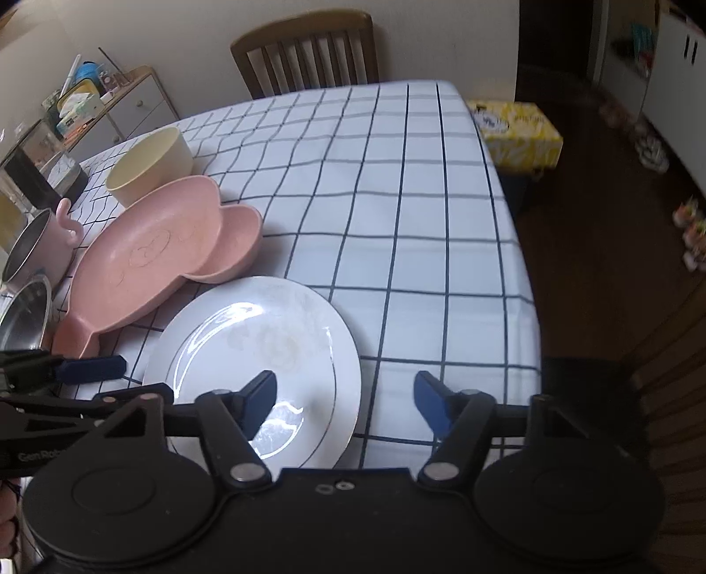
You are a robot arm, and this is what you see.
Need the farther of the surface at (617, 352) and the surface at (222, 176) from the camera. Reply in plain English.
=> Farther: the surface at (617, 352)
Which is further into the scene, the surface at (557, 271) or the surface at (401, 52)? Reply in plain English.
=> Probably the surface at (557, 271).
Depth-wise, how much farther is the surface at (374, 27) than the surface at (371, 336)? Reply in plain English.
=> Something like 53.1 cm.
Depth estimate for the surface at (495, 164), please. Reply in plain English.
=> Somewhere near 87.4 cm.
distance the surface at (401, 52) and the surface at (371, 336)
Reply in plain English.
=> Around 100.8 cm.
